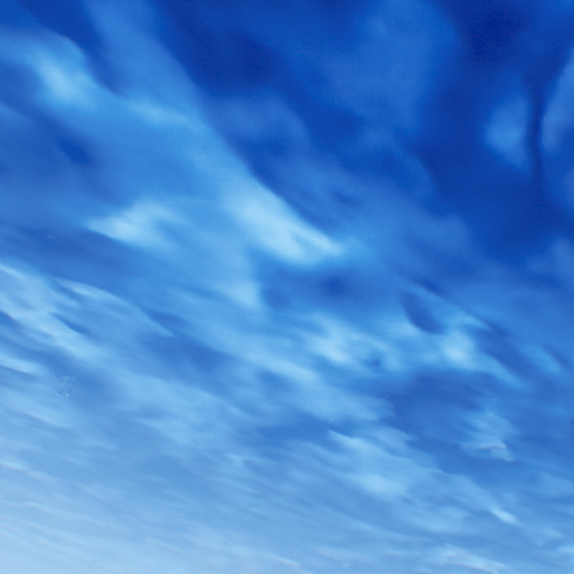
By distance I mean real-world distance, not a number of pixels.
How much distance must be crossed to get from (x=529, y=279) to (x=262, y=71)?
522 centimetres

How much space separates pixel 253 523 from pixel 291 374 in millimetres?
12869

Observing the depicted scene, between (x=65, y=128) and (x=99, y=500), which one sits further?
(x=99, y=500)

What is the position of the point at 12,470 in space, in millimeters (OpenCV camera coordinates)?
(-13773, 9298, 25617)

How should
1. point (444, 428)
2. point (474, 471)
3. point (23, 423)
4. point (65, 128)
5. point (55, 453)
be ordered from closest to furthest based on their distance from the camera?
point (65, 128) < point (444, 428) < point (474, 471) < point (23, 423) < point (55, 453)

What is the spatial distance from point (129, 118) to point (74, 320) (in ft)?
21.6

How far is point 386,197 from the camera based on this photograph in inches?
323

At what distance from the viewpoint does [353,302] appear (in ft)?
32.9

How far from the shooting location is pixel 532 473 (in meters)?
12.7

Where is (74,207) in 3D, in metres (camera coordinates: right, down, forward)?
(-3.98, -1.42, 10.37)

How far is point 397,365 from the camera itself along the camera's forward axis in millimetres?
11061

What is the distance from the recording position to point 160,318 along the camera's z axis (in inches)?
483

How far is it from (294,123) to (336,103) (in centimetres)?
70

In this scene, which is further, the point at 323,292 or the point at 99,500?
the point at 99,500

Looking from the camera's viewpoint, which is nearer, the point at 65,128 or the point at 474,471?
the point at 65,128

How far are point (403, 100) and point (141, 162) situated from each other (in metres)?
4.44

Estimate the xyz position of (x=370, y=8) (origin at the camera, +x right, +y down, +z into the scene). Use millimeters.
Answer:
(989, -3152, 6510)

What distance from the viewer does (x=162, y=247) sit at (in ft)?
34.4

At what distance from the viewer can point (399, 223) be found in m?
8.46

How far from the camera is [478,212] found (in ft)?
25.9

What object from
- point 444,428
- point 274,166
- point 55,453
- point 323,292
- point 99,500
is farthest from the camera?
point 99,500

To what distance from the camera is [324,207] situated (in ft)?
28.4

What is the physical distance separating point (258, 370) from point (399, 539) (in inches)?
440
